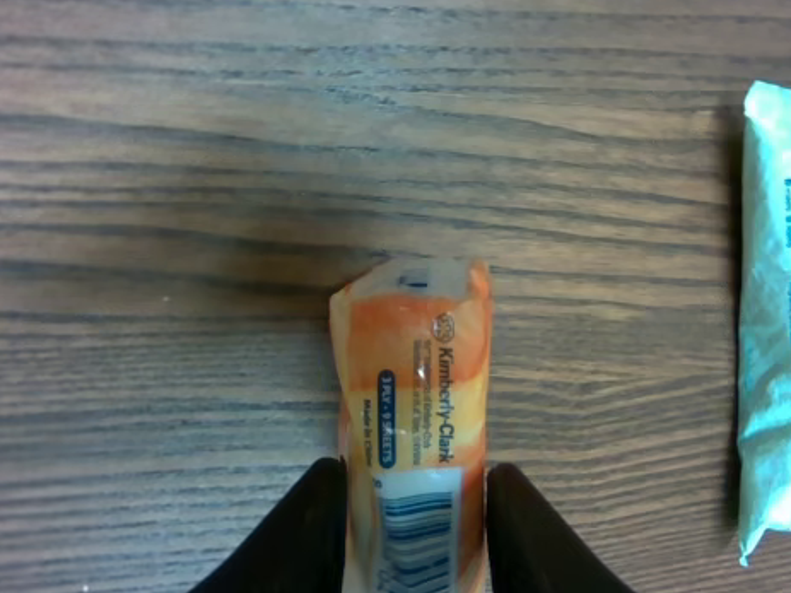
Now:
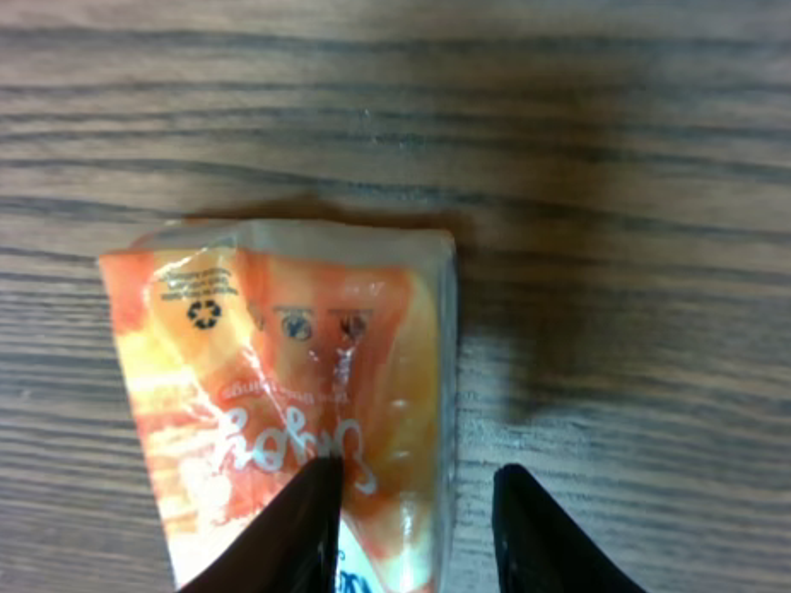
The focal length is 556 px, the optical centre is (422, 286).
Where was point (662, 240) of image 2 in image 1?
[501, 279]
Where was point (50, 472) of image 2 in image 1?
out of view
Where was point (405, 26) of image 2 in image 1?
[333, 137]
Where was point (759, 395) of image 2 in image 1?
[567, 382]
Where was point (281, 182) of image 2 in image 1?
[231, 243]
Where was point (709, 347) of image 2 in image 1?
[535, 351]
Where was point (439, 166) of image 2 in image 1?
[356, 232]
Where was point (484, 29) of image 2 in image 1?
[386, 143]
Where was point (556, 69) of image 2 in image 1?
[432, 170]
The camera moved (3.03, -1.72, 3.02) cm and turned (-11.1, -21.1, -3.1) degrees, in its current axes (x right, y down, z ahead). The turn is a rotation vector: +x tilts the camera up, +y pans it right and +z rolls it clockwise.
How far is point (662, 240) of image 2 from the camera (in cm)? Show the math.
Match in image 1: (501, 279)
Lens distortion: small
Without the rotation = (501, 279) rotated by (11.1, 21.1, 3.1) degrees = (741, 171)
Shift in x = 741 - 662 = 79 px
Pixels from centre = 741 - 422 = 319 px
Depth = (focal length * move right - pixels from centre * move ahead) / shift = (556 * 3.03 - 319 * 3.02) / 79 = (1684.68 - 963.38) / 79 = 721.3 / 79 = 9.1 cm
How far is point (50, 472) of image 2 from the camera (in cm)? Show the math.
Match in image 1: out of view, so can't triangulate
Depth ≈ 13.0 cm
